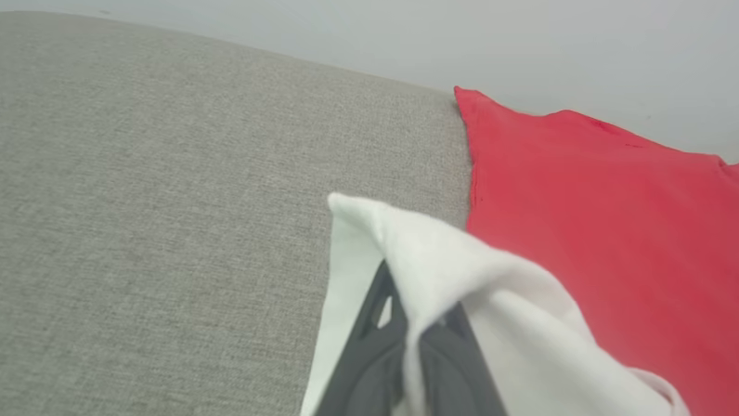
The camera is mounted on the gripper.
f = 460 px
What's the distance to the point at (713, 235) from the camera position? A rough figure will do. 27 cm.
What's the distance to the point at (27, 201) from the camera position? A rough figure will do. 21 cm.
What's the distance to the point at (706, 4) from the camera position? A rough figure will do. 46 cm.
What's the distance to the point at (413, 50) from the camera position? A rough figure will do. 53 cm.
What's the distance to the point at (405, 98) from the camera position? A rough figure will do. 37 cm.
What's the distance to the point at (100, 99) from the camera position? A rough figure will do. 29 cm.
